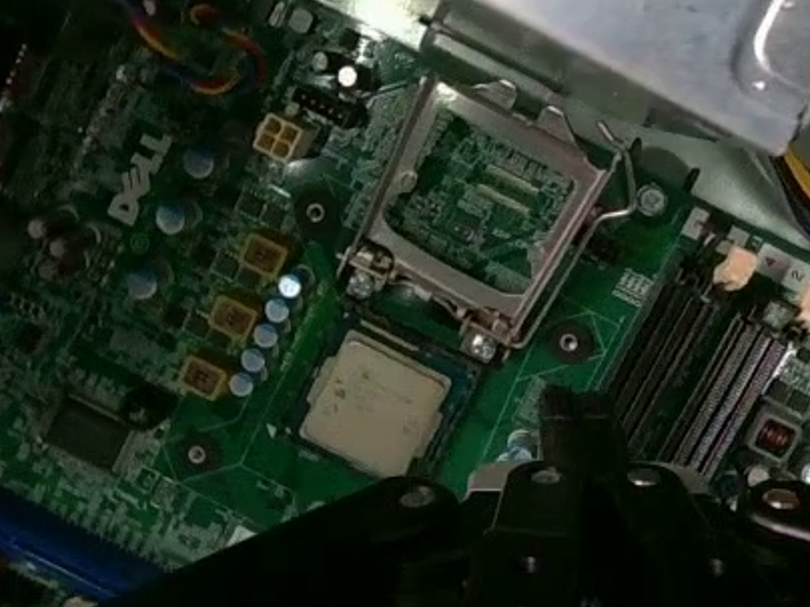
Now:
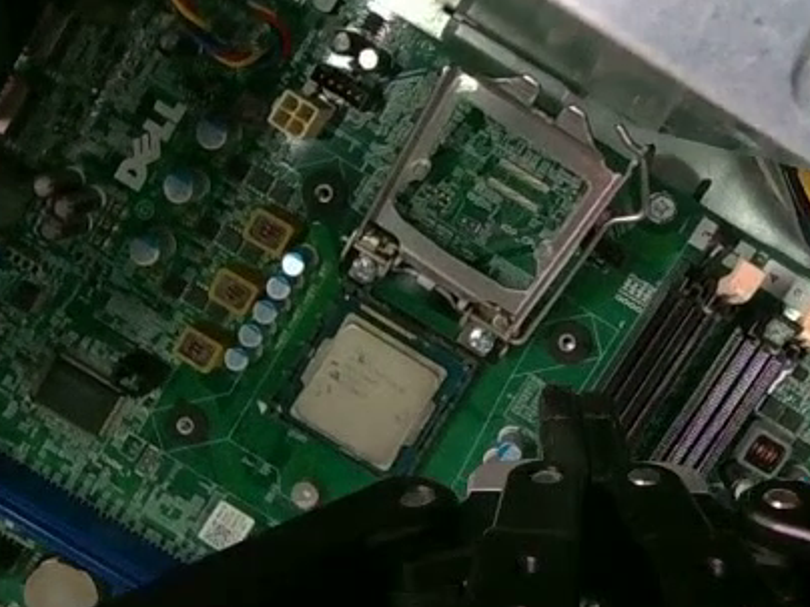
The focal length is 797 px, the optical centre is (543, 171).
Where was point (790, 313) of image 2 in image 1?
[790, 296]
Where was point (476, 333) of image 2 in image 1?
[477, 340]
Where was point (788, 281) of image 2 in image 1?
[785, 263]
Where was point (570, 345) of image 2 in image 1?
[572, 344]
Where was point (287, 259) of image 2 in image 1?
[284, 281]
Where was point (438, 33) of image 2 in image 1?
[416, 44]
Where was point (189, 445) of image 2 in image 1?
[202, 474]
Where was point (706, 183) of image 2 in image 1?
[695, 172]
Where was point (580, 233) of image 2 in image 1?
[570, 232]
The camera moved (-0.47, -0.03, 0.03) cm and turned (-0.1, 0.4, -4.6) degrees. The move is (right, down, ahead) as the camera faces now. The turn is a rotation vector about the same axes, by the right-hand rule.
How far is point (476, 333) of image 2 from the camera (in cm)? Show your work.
Match in image 1: (477, 340)
Lens distortion: small
With the camera's turn undone = (477, 340) rotated by (0.1, -0.4, 4.6) degrees = (458, 333)
Parallax in x = 458 − 476 = -18 px
Pixels from centre = 458 − 543 = -85 px
Depth = (focal length × move right − pixels from centre × move ahead) / parallax = (797 × (-0.47) − (-85) × 0.03) / (-18) = (-374.59 − (-2.55)) / (-18) = -372.04 / (-18) = 20.7 cm
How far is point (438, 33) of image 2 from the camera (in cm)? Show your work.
Match in image 1: (416, 44)
Lens distortion: small
With the camera's turn undone = (416, 44) rotated by (0.1, -0.4, 4.6) degrees = (421, 32)
Parallax in x = 421 − 438 = -17 px
Pixels from centre = 421 − 543 = -122 px
Depth = (focal length × move right − pixels from centre × move ahead) / parallax = (797 × (-0.47) − (-122) × 0.03) / (-17) = (-374.59 − (-3.66)) / (-17) = -370.93 / (-17) = 21.8 cm
